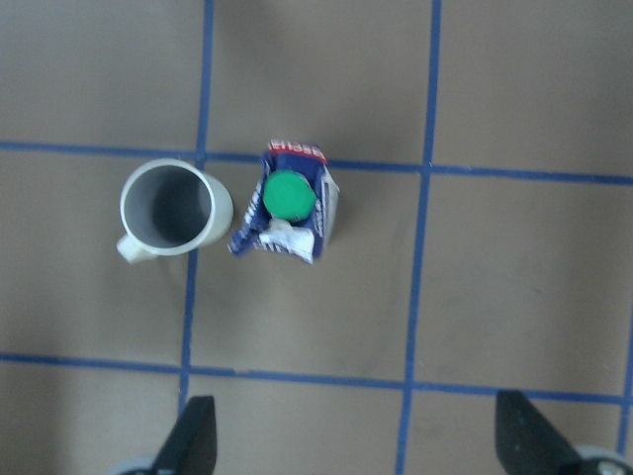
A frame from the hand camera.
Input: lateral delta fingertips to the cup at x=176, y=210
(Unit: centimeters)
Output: Left: 17 cm
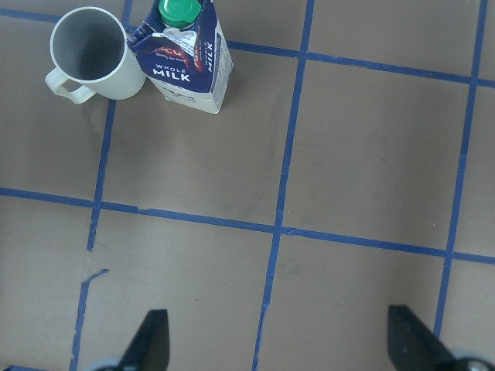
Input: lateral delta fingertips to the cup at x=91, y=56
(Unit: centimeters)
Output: Left: 21 cm
